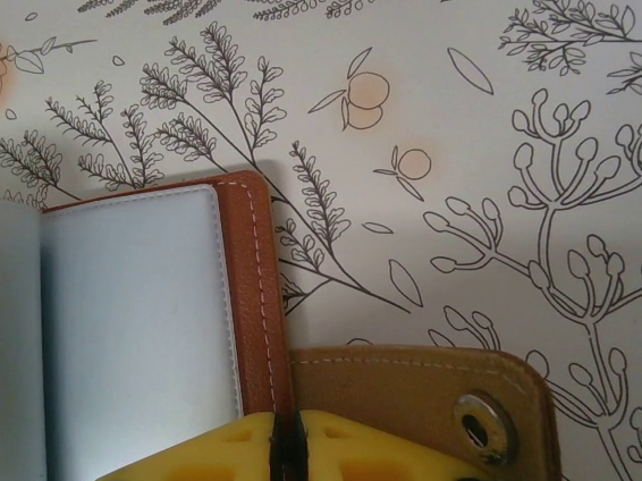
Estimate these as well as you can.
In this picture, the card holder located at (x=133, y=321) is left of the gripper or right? Left.
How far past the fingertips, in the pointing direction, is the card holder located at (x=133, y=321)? Approximately 12 millimeters.
